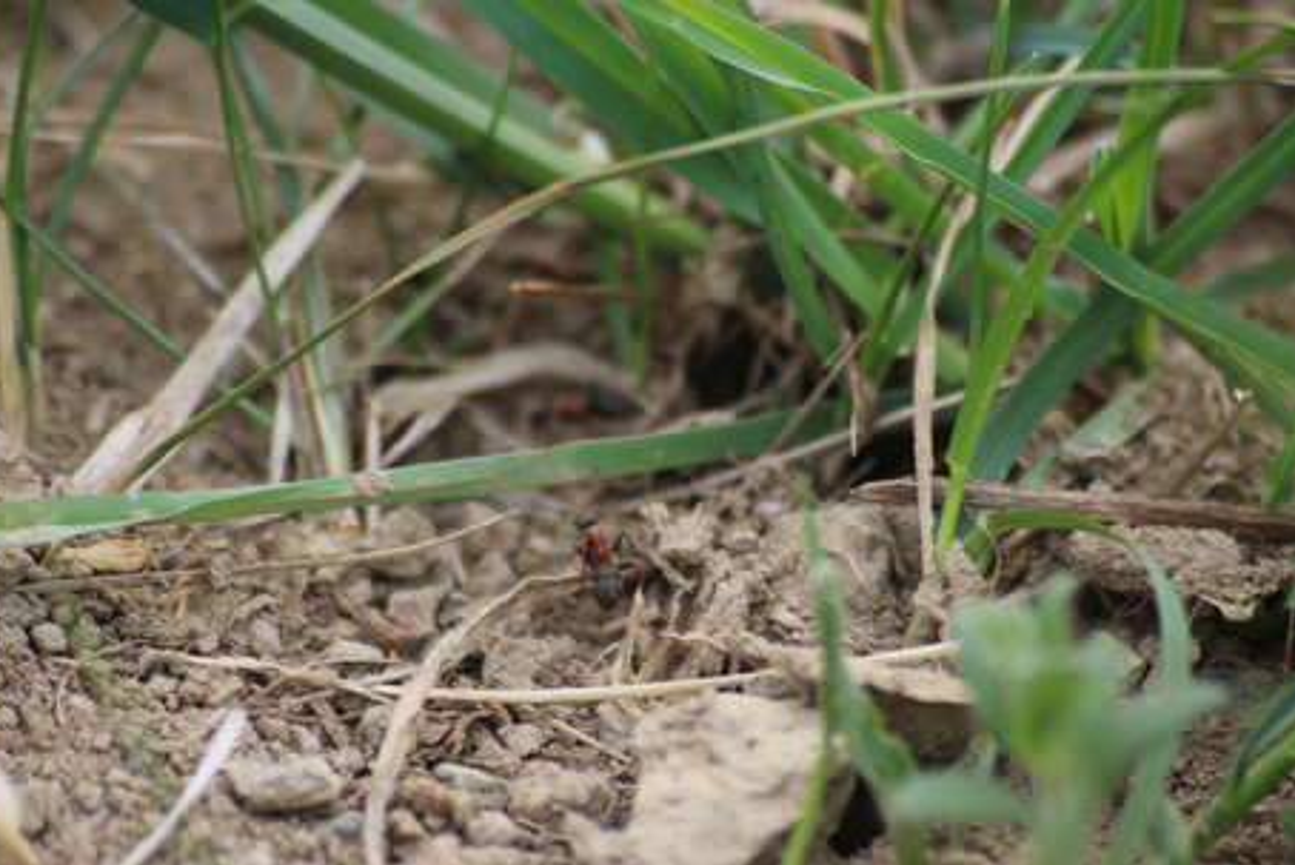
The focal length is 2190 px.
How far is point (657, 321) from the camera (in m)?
0.235
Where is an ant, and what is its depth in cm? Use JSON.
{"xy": [600, 560], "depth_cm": 19.6}
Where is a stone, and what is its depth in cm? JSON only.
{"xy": [283, 783], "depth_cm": 16.7}
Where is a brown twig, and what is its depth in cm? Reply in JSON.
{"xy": [1133, 509], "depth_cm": 18.5}
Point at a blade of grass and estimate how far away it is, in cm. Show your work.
Position in the image: (1022, 312)
Endpoints: (937, 540), (1176, 101)
Size in pixels = sqrt((1176 - 937)^2 + (540 - 101)^2) = 500 px
True size: about 4.1 cm
Distance = focal length * true size / size in pixels = 2190 * 4.1 / 500 = 18.0 cm
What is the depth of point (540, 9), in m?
0.203
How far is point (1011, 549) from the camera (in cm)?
19.2
